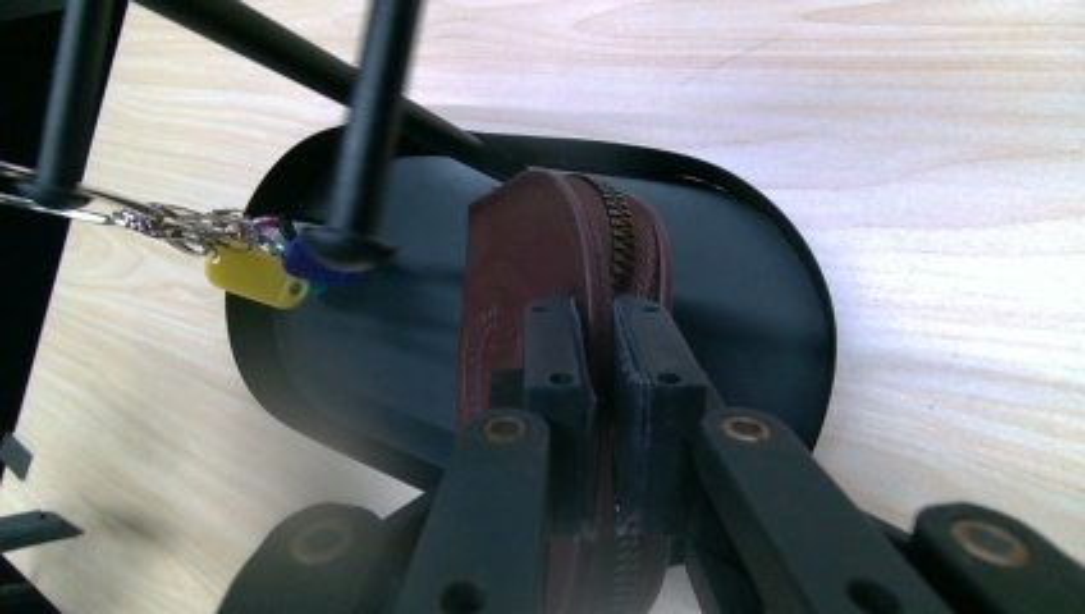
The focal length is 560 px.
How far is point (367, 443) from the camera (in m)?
0.28
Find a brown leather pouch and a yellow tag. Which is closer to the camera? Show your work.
Brown leather pouch: at (607, 257), depth: about 12.1 cm
Yellow tag: at (246, 272), depth: about 23.4 cm
Depths: 12.1 < 23.4
Answer: brown leather pouch
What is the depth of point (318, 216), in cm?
31.5
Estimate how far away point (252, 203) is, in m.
0.30
